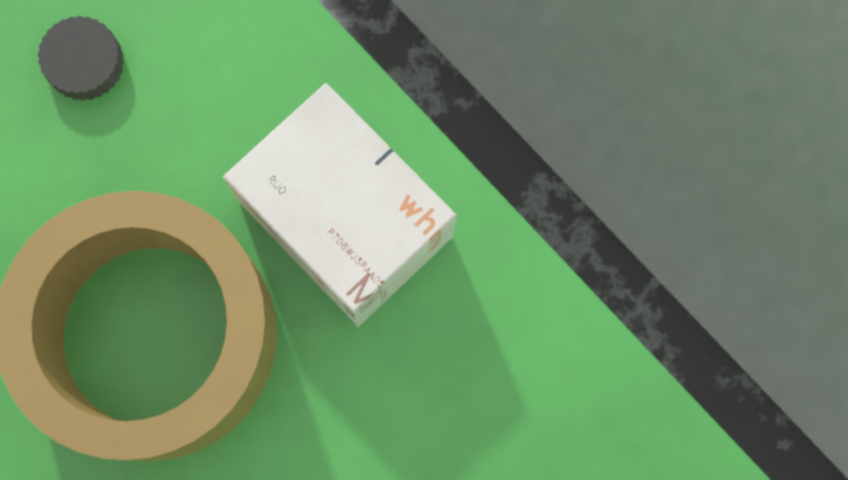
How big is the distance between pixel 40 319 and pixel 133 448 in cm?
6.7

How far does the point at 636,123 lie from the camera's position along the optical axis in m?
1.188

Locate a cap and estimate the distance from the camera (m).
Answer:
(80, 58), 0.564 m

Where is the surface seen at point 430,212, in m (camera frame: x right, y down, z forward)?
(0.003, -0.011, 0.514)

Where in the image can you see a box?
[342, 204]

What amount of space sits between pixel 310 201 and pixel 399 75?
1064 mm

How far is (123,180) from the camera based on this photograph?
56.7 cm

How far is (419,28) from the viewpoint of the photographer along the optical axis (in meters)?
1.569

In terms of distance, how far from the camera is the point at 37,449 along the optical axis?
1.792ft

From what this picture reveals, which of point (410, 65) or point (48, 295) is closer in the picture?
point (48, 295)

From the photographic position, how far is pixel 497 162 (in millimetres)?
1545

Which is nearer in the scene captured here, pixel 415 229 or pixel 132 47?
pixel 415 229

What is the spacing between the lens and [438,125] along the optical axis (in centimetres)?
155.2

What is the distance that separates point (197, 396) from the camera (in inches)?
19.81

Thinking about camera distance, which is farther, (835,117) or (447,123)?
(447,123)

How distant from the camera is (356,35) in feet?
5.154

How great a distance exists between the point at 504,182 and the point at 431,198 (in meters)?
1.031

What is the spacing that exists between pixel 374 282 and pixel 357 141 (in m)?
0.057

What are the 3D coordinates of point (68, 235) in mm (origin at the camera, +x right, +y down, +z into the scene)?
(-140, -2, 514)
